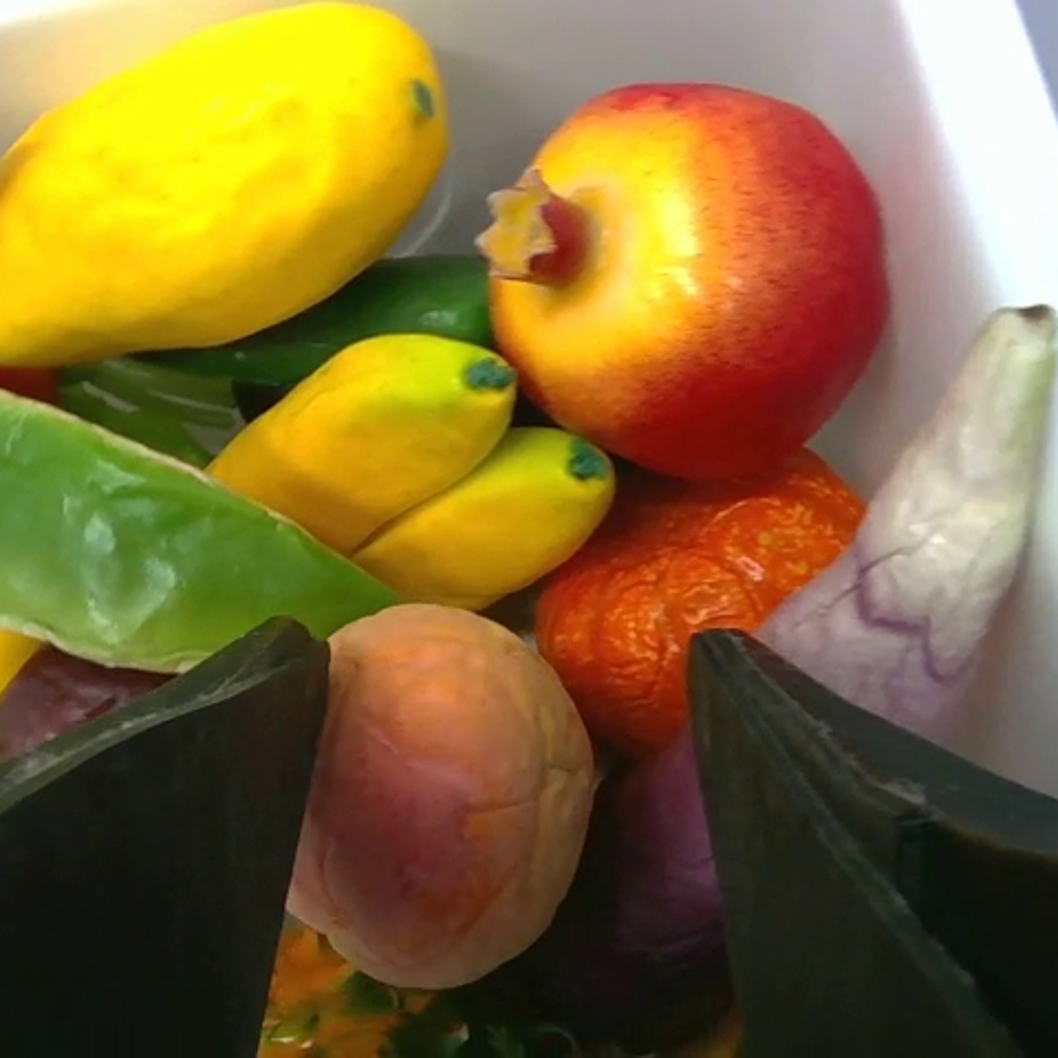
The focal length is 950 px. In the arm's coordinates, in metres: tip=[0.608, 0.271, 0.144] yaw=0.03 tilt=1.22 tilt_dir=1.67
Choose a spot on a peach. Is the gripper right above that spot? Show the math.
Peach: at (452, 772)
Spot straight below the gripper: (503, 640)
Gap right in the picture ≈ -0.006 m
Gap up in the picture ≈ -0.021 m
Picture right, in the arm's axes = (cos(yaw), sin(yaw)) = (cos(0.03), sin(0.03)) = (1.000, 0.030)
Picture up, in the arm's axes = (-sin(yaw), cos(yaw)) = (-0.030, 1.000)
Move = gap right * picture right + gap up * picture up = -0.006 * (1.000, 0.030) + (-0.021) * (-0.030, 1.000) = (-0.005, -0.021) m
New position = tip + move = (0.608, 0.271) + (-0.005, -0.021) = (0.603, 0.250) m
Length of the move = sqrt((-0.005)^2 + (-0.021)^2) = 0.022 m
Lined up (within 0.02 m)? 0.022 >= 0.02, so no
